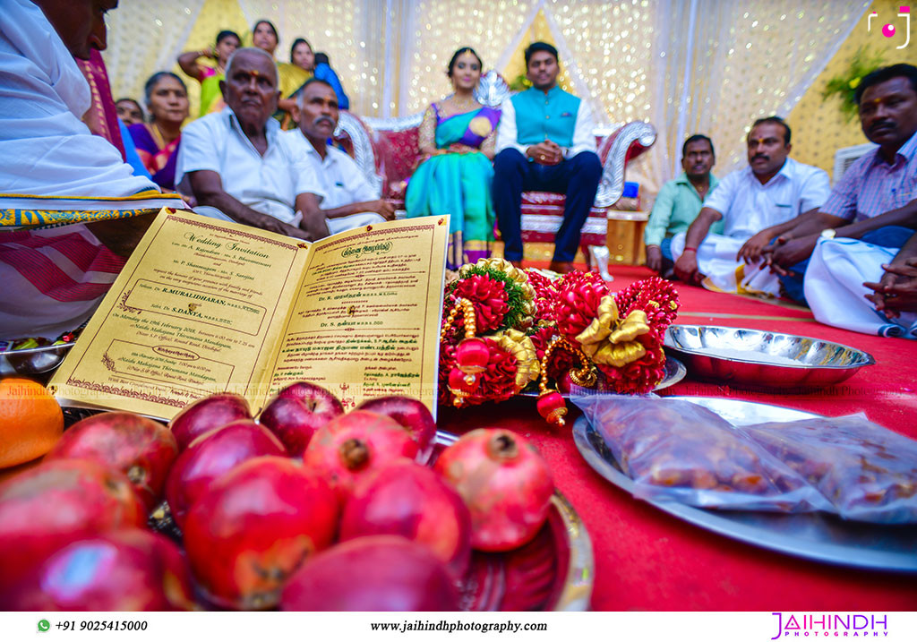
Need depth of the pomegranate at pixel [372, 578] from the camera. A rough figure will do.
Its depth is about 8 inches.
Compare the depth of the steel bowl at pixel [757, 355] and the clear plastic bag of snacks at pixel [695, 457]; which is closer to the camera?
Closer: the clear plastic bag of snacks
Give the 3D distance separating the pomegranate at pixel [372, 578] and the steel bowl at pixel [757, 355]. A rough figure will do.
26 inches or so.
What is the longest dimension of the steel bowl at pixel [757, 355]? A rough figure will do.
Somewhere around 10 inches.
